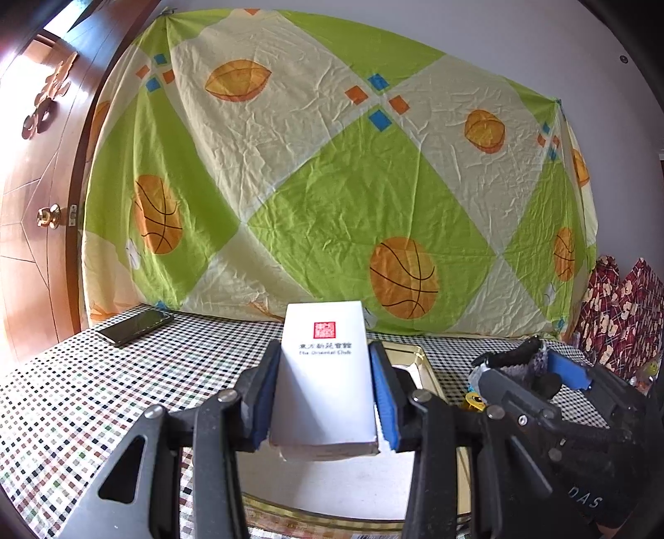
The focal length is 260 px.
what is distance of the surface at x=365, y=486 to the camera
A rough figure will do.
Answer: ~15 cm
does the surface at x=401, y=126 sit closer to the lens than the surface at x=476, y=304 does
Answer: yep
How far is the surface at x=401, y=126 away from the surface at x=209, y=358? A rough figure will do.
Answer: ~54 cm
